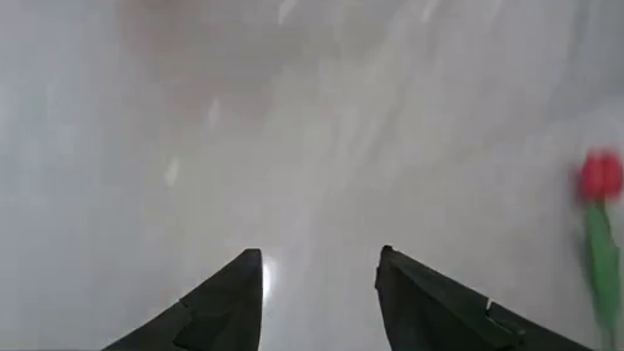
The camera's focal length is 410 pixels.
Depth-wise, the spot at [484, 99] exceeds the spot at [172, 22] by 9.4 cm.
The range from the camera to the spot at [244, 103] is 31.9 cm.
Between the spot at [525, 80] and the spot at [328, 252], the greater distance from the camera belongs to the spot at [525, 80].
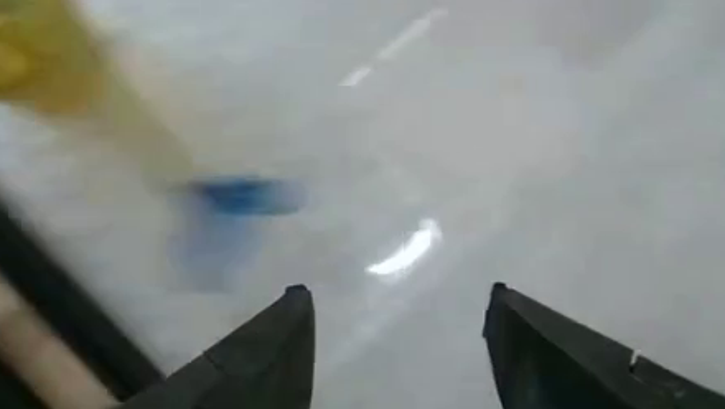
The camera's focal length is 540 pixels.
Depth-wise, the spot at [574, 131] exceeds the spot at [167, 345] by 4.9 cm.
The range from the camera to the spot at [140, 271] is 30.8 cm.
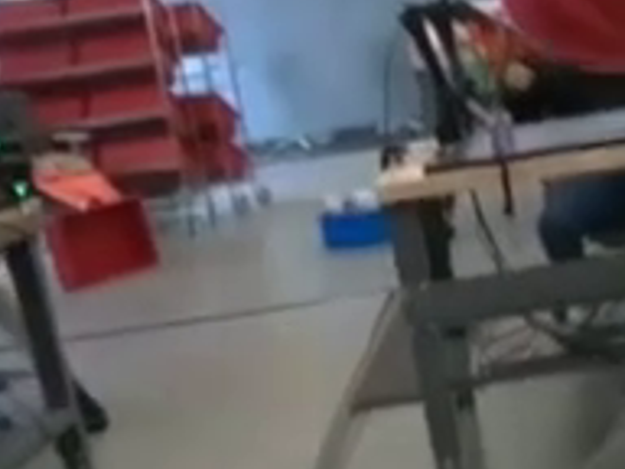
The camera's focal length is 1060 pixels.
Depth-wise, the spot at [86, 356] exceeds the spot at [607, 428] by 211.7 cm.
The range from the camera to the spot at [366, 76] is 601.6 cm.
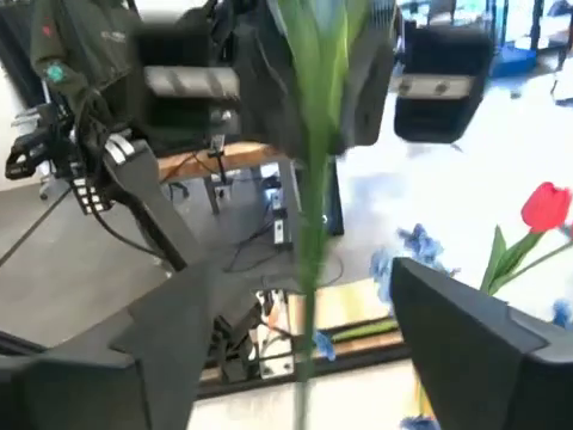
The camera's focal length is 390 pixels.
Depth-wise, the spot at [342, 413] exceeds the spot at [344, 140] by 39.4 cm.
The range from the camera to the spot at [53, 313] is 211.1 cm.
